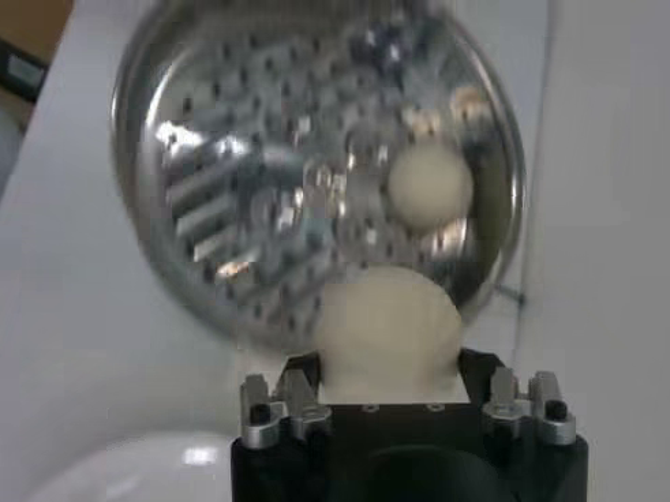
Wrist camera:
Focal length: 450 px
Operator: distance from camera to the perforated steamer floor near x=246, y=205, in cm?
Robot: 36.3 centimeters
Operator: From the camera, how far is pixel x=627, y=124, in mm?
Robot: 527 millimeters
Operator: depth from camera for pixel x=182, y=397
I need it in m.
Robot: 0.457 meters
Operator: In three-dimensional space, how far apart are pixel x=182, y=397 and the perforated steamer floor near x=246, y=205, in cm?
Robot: 22.1 centimeters
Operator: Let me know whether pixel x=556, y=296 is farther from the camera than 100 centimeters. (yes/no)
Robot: no
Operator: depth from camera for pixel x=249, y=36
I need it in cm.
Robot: 37.4 centimeters
